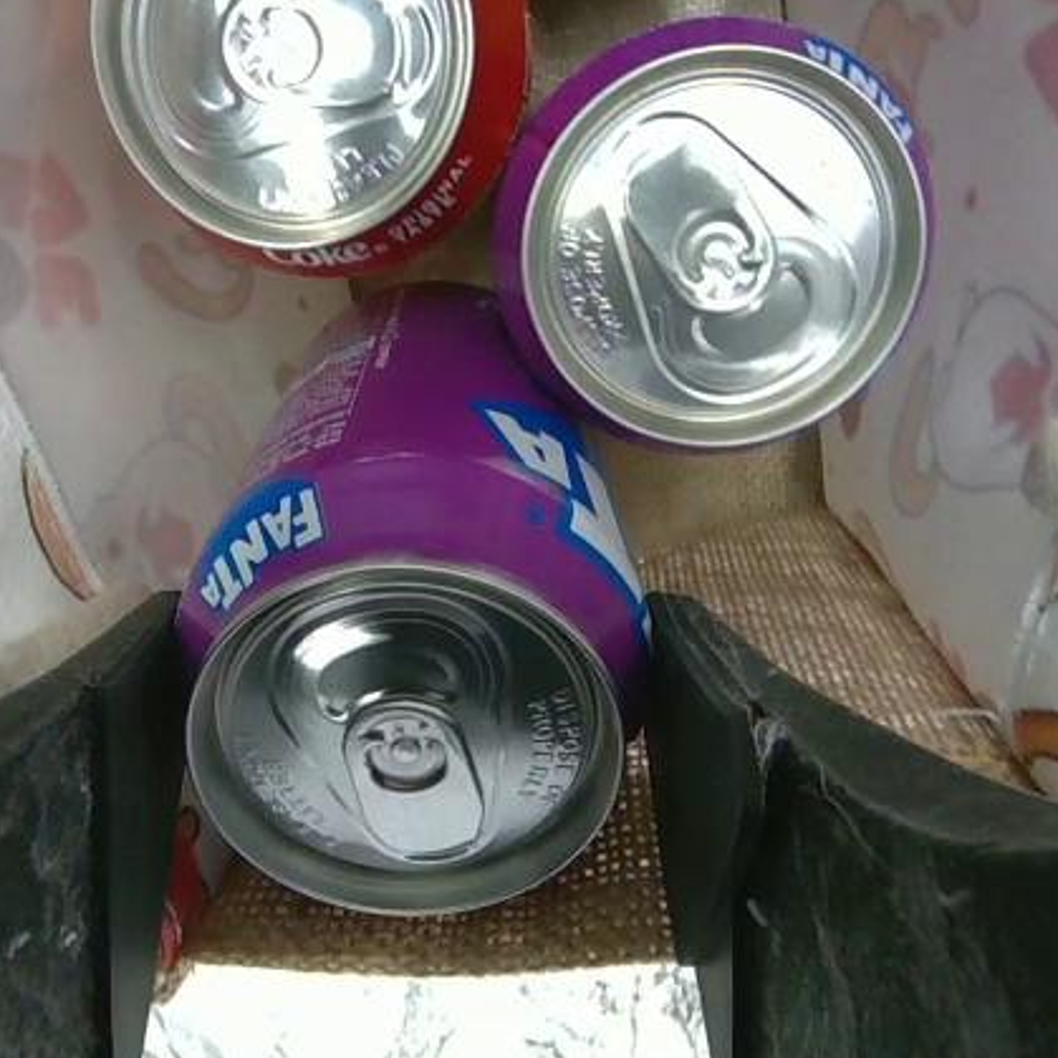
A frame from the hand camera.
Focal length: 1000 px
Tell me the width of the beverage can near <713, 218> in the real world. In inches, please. I'd estimate 2.3 inches.
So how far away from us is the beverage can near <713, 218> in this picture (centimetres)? Its depth is about 13.4 centimetres.
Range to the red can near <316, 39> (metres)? It's roughly 0.132 metres from the lens.
